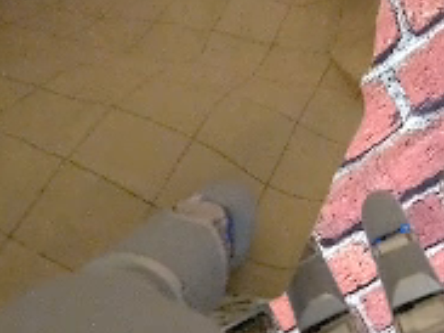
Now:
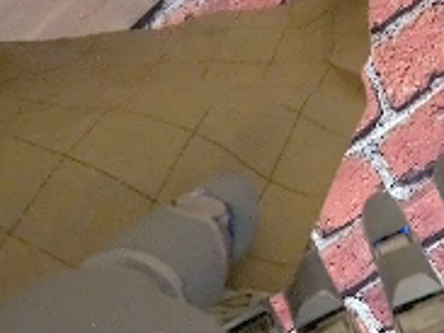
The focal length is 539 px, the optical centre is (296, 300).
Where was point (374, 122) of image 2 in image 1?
[392, 46]
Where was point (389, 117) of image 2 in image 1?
[408, 42]
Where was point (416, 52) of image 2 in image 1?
out of view
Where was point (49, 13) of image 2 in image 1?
out of view
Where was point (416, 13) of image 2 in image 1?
out of view
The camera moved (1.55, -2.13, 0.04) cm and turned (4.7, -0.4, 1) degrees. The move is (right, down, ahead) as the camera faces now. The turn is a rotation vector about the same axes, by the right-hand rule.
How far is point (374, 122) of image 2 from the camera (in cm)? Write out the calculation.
Match in image 1: (392, 46)
Lens distortion: small, but non-square pixels can throw off triangulation
Depth by eye ≈ 56.4 cm
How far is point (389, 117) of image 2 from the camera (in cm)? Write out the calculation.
Match in image 1: (408, 42)
Lens distortion: small, but non-square pixels can throw off triangulation
Depth by eye ≈ 56.4 cm
